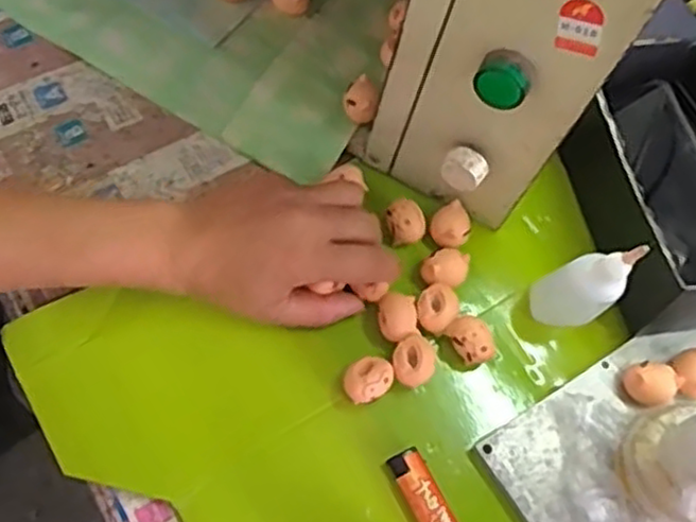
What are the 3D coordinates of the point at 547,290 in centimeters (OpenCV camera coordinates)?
(12.3, 1.8, 45.8)

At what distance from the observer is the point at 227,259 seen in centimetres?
42.0

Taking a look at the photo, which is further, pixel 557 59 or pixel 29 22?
pixel 29 22

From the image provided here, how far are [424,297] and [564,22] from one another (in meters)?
0.184

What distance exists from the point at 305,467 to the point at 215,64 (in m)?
0.290

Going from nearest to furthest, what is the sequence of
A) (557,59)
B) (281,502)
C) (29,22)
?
(557,59)
(281,502)
(29,22)

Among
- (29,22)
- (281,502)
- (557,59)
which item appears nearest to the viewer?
(557,59)

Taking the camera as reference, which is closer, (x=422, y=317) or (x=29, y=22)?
(x=422, y=317)

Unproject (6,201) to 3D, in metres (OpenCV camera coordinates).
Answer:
(-0.184, -0.032, 0.385)

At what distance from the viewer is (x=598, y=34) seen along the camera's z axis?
342mm

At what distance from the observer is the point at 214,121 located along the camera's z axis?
1.673 feet

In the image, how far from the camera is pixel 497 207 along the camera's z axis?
18.77 inches

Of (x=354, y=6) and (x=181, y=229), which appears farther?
(x=354, y=6)

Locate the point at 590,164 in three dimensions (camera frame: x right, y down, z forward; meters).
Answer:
(0.172, -0.068, 0.532)

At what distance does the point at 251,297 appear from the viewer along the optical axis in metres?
0.431

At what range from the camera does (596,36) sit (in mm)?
343

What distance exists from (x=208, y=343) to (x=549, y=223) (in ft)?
0.819

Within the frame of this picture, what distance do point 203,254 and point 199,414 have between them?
9.6 centimetres

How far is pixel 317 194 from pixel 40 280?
0.166 metres

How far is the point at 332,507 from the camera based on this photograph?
0.418m

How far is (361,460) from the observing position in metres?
0.429

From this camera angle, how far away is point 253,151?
0.507m

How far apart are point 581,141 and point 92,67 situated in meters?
0.359
